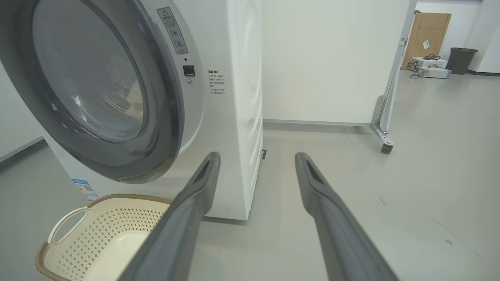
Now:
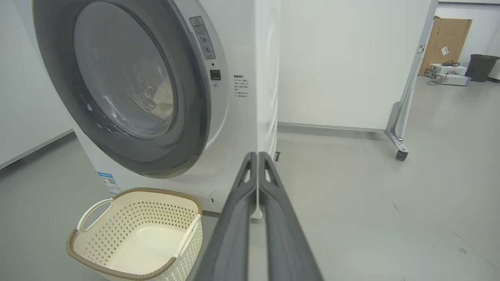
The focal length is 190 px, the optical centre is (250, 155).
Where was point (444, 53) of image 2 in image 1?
[426, 47]
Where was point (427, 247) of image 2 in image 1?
[414, 240]
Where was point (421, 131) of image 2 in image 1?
[405, 124]
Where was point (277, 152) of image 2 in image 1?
[264, 150]
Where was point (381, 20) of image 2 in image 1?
[363, 13]
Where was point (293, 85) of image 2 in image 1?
[277, 81]
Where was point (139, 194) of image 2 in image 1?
[116, 201]
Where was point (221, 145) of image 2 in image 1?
[200, 146]
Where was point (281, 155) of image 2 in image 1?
[268, 153]
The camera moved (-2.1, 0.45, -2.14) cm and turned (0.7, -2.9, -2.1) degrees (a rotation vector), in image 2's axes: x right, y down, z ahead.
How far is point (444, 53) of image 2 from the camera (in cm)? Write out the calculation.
Match in image 1: (426, 47)
Lens distortion: too large to triangulate
Depth ≈ 217.0 cm
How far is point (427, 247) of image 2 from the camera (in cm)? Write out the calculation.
Match in image 1: (414, 240)
Lens distortion: too large to triangulate
Depth ≈ 49.6 cm
